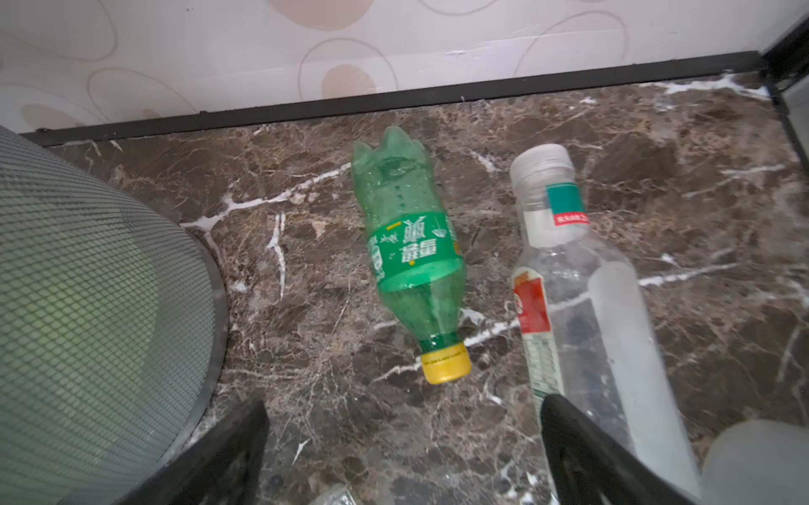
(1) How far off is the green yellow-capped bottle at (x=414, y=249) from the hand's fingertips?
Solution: Around 9.5 cm.
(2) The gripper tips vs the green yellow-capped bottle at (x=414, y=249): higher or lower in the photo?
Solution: Lower.
